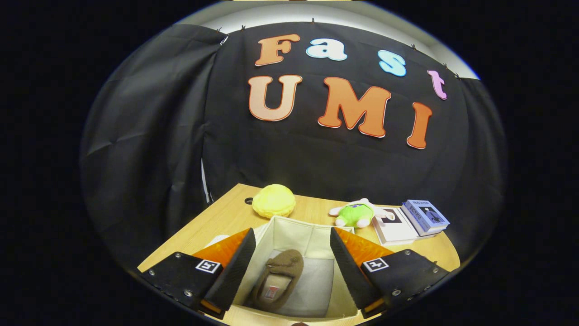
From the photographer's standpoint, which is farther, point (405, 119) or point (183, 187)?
point (183, 187)

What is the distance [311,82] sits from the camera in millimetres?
645

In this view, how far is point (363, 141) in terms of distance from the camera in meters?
0.69

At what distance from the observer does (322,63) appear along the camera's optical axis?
0.59 meters

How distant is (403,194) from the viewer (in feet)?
2.37

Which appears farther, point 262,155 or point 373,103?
point 262,155

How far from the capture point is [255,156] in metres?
0.85

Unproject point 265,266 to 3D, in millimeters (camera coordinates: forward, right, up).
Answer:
(302, -72, -291)

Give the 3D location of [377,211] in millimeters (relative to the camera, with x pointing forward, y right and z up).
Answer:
(469, 316, -183)

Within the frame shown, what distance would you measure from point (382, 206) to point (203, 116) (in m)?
1.21

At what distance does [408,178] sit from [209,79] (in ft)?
4.77

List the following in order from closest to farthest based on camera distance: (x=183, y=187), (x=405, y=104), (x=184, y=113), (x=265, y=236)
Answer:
(x=265, y=236) < (x=405, y=104) < (x=184, y=113) < (x=183, y=187)

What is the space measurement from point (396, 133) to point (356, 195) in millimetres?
459

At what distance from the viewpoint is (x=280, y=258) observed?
31.8cm

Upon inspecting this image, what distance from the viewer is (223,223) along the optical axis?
0.47m

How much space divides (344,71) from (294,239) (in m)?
0.87

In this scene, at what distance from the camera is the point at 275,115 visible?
74.5cm

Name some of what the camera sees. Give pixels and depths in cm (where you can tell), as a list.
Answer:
- yellow plush ball (274, 201): 50.5 cm
- open white fabric storage box (294, 228): 30.9 cm
- blue book (425, 217)
- white book (394, 226): 45.5 cm
